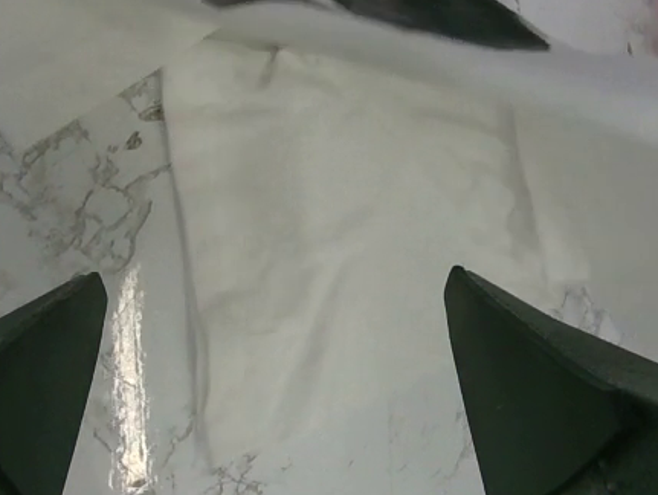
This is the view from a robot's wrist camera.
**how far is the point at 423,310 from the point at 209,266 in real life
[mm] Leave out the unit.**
128

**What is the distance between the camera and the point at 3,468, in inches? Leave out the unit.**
3.7

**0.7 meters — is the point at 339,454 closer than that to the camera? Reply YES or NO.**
YES

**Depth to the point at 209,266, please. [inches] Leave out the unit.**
10.1

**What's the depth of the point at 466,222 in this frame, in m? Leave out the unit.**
0.349

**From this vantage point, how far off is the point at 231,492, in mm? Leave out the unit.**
268

